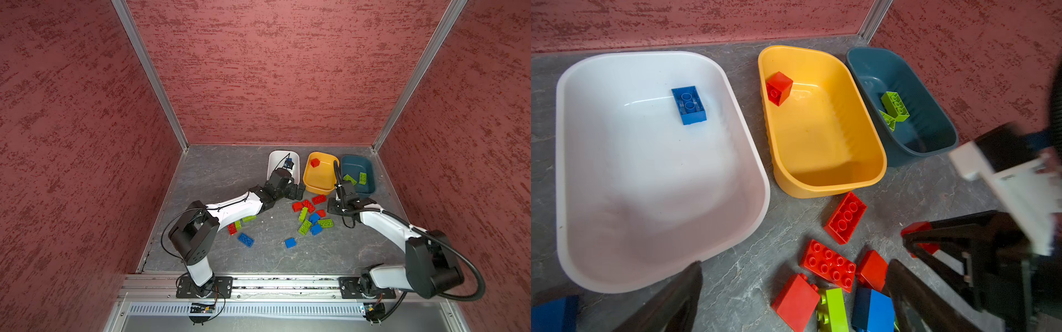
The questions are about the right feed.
> The gripper must shift which way to line up with the white tub at x=616, y=172, left or right?
Left.
> What left-right shift would put the TCP in line with the teal tub at x=933, y=123?
Right 28.4 cm.
> Horizontally speaking, is the yellow tub at x=817, y=138 right of the tool tip?
Yes.
> What forward advance puts the fingertips level with the white tub at x=616, y=172?
13.4 cm.
